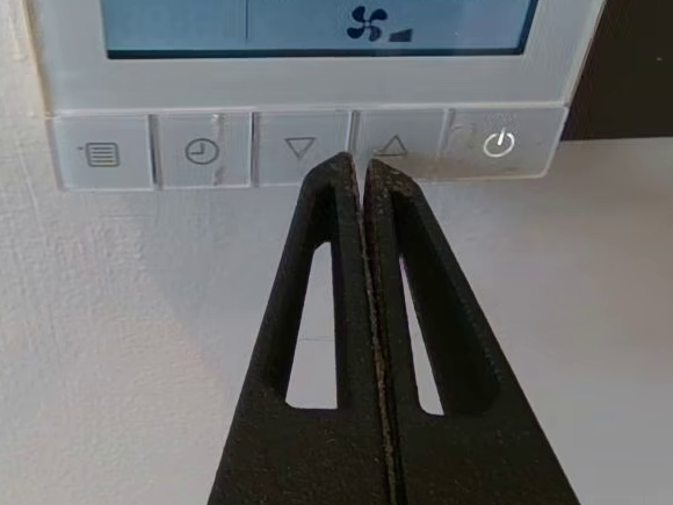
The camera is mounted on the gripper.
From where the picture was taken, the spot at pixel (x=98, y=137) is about 11.6 centimeters away.
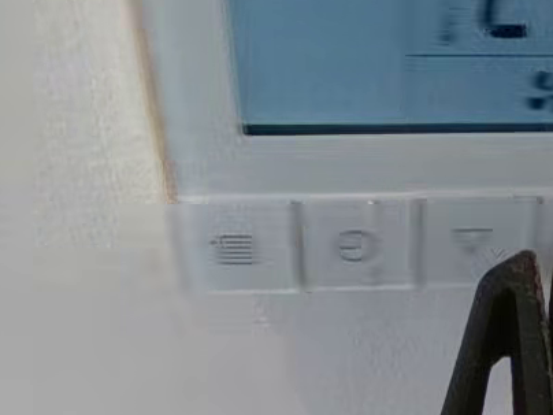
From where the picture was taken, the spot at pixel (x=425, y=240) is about 11.8 centimeters away.
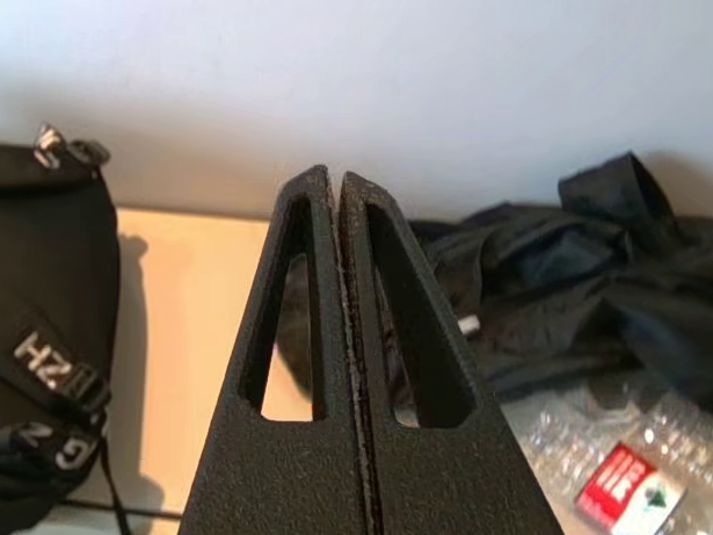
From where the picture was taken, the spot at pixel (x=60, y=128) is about 75.8 centimeters away.
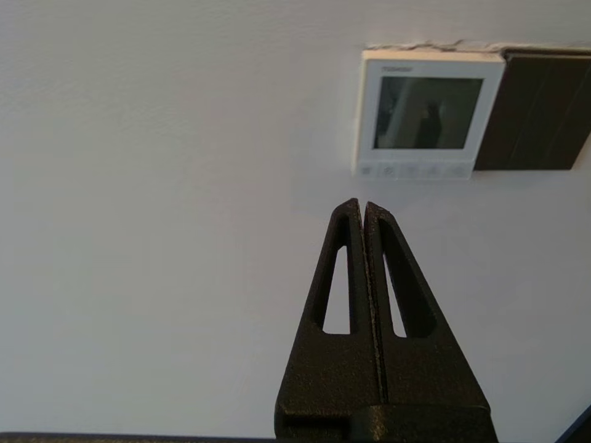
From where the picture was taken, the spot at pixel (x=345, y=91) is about 26.2 centimeters away.
